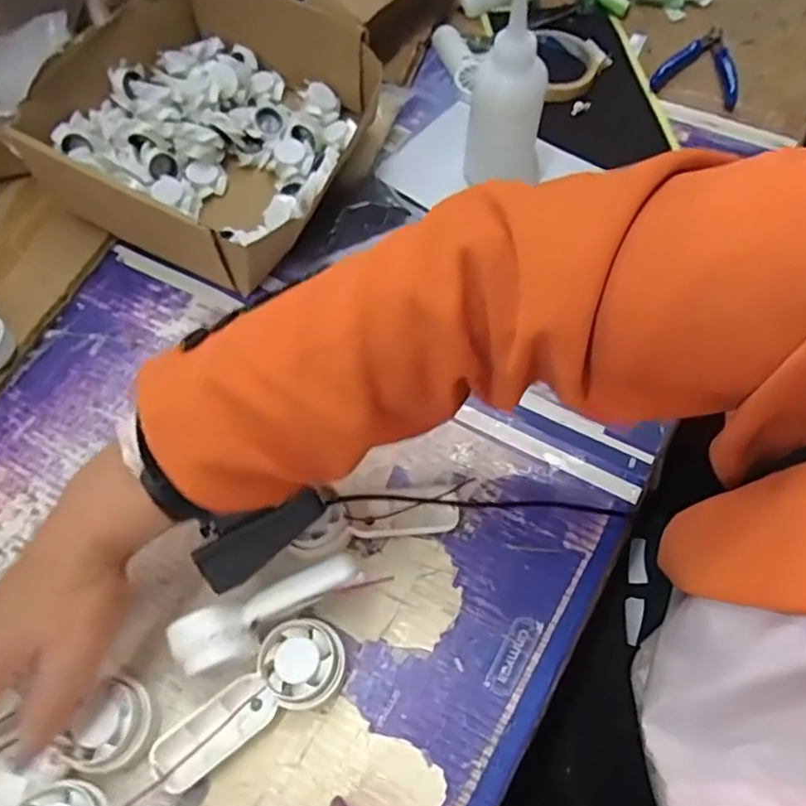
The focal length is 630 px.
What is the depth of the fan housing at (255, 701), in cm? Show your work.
Opposite edges: (149, 763), (342, 640)
Actual size across the line of sight ≈ 12.4 cm
Size in pixels = sqrt((342 - 149)^2 + (763 - 640)^2) = 229 px
Distance = focal length * actual size / size in pixels = 630 * 12.4 / 229 = 34.1 cm
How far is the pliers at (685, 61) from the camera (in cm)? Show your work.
Opposite edges: (649, 78), (738, 77)
Actual size across the line of sight ≈ 8.5 cm
Size in pixels = sqrt((738 - 649)^2 + (78 - 77)^2) = 89 px
Distance = focal length * actual size / size in pixels = 630 * 8.5 / 89 = 60.2 cm
